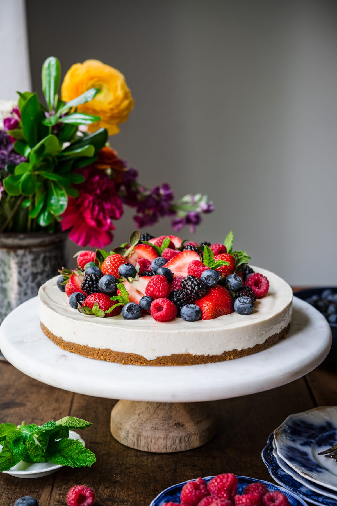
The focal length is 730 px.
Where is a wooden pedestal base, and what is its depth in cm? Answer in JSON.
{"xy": [162, 425], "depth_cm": 69.6}
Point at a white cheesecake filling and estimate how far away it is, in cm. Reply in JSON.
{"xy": [168, 332], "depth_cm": 62.3}
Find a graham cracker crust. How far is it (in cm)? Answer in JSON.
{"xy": [159, 360], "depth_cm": 63.0}
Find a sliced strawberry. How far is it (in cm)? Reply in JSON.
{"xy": [182, 262], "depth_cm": 70.4}
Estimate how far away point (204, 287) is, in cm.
65.6
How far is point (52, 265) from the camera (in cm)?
87.9
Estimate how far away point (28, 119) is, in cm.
78.5
